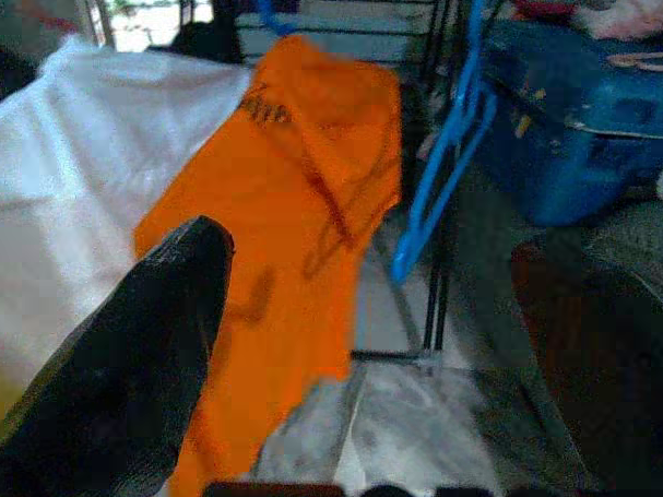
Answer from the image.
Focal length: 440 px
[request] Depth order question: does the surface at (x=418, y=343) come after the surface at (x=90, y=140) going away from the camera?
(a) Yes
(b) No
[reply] a
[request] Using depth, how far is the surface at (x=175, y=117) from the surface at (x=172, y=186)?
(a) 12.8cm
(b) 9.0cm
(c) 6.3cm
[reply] a
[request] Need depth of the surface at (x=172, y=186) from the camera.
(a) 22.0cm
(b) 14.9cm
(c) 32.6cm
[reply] c
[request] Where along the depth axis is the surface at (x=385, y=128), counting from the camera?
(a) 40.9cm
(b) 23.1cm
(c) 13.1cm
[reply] a
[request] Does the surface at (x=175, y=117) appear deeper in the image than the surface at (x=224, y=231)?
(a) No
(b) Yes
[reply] b
